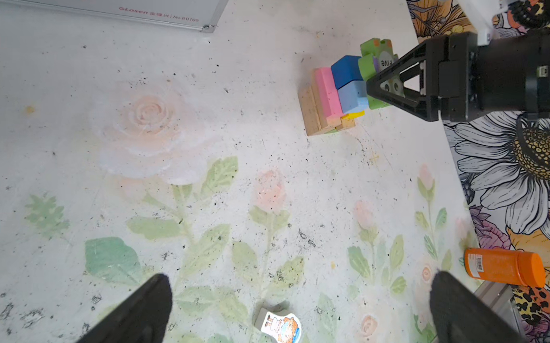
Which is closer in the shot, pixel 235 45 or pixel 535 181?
pixel 235 45

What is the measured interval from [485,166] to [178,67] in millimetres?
650

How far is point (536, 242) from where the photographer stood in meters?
0.517

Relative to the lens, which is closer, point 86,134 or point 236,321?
point 86,134

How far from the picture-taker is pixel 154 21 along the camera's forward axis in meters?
0.288

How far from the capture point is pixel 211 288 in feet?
0.955

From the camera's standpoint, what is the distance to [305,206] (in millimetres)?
355

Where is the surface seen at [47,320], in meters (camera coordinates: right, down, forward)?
(-0.169, 0.103, 0.236)

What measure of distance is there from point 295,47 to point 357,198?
9.11 inches

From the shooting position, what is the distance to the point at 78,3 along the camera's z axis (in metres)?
0.249

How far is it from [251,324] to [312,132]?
0.220 m

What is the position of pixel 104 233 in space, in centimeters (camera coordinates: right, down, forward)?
(-14.5, 4.8, 25.6)

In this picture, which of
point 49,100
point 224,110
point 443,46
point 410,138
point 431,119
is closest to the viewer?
point 443,46

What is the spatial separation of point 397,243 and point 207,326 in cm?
29.7

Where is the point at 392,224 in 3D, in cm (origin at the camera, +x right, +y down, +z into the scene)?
(19.1, 7.9, 42.7)

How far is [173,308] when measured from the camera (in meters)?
0.274

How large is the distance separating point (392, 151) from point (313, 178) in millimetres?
182

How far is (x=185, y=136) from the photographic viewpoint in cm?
29.7

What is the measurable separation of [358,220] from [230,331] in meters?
0.210

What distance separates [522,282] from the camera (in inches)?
16.88

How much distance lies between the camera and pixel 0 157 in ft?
0.761

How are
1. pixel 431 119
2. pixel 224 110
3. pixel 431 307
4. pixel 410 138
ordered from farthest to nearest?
pixel 410 138 → pixel 224 110 → pixel 431 119 → pixel 431 307

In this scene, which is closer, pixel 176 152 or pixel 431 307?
pixel 431 307
